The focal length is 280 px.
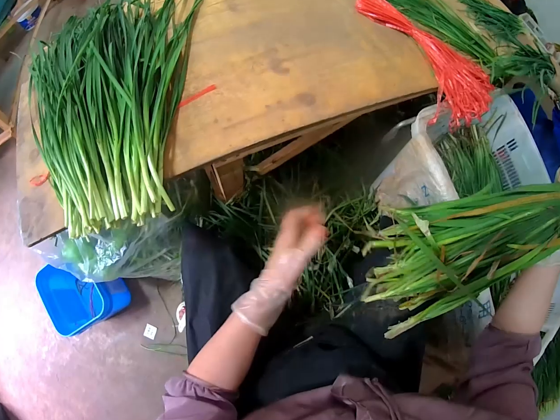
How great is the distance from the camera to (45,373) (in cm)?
65.9

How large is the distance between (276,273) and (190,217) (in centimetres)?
37.9

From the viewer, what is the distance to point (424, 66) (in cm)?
43.5

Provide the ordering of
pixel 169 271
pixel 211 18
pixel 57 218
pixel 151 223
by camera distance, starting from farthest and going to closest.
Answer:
pixel 169 271 > pixel 151 223 > pixel 211 18 > pixel 57 218

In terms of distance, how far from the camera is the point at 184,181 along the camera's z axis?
0.63m

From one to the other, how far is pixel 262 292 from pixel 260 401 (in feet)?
0.55

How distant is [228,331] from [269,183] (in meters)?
0.42

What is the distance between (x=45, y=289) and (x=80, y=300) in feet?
0.53

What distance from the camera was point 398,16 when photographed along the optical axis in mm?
425

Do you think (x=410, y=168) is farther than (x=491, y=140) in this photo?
No

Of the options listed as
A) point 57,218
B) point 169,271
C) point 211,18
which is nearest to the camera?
point 57,218

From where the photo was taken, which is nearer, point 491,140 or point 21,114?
point 21,114

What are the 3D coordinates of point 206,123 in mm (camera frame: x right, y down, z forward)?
(-97, -115, 344)

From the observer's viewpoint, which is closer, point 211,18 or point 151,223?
point 211,18

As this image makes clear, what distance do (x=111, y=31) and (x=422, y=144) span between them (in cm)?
59.2

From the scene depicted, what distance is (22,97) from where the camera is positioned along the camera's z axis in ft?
1.06

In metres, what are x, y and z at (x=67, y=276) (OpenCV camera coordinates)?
(-0.759, 0.252, 0.753)

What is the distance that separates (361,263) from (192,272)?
40.6cm

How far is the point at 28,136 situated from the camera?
305mm

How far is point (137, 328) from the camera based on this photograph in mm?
791

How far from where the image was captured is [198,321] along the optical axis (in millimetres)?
433

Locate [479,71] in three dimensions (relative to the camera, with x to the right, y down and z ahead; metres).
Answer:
(0.459, -0.297, 0.433)

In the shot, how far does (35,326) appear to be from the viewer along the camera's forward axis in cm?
70.9
